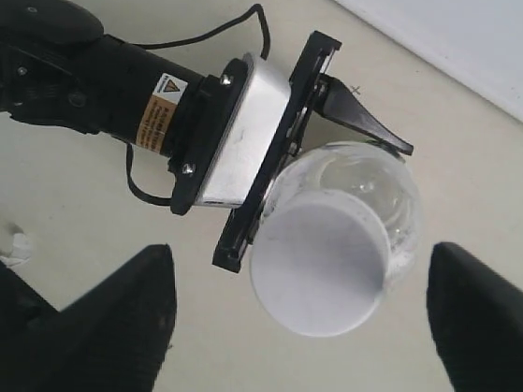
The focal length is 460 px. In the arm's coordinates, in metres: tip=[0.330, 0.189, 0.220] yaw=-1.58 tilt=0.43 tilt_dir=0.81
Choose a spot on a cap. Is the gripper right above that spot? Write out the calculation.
Cap: at (320, 268)
Where the gripper would land: (311, 270)
Offset right in the picture ≈ 0.002 m
Offset up in the picture ≈ 0.000 m
Picture right, in the arm's axes = (cos(yaw), sin(yaw)) = (cos(-1.58), sin(-1.58)) = (-0.009, -1.000)
Picture up, in the arm's axes = (-sin(yaw), cos(yaw)) = (1.000, -0.009)
Move = offset right · picture right + offset up · picture up = 0.002 · (-0.009, -1.000) + 0.000 · (1.000, -0.009) = (0.000, -0.002) m
New position = tip + move = (0.330, 0.189) + (0.000, -0.002) = (0.330, 0.187) m
Length of the move = √(0.000² + (-0.002)²) = 0.002 m
Lined up (within 0.02 m)? 0.002 < 0.02, so yes
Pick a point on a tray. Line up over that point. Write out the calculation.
Tray: at (486, 27)
Where the gripper would land: (311, 270)
Offset right in the picture ≈ 0.058 m
Offset up in the picture ≈ 0.111 m
Picture right, in the arm's axes = (cos(yaw), sin(yaw)) = (cos(-1.58), sin(-1.58)) = (-0.009, -1.000)
Picture up, in the arm's axes = (-sin(yaw), cos(yaw)) = (1.000, -0.009)
Move = offset right · picture right + offset up · picture up = 0.058 · (-0.009, -1.000) + 0.111 · (1.000, -0.009) = (0.110, -0.059) m
New position = tip + move = (0.330, 0.189) + (0.110, -0.059) = (0.440, 0.130) m
Length of the move = √(0.110² + (-0.059)²) = 0.125 m
Lined up before the move (within 0.02 m)? 0.125 ≥ 0.02, so no
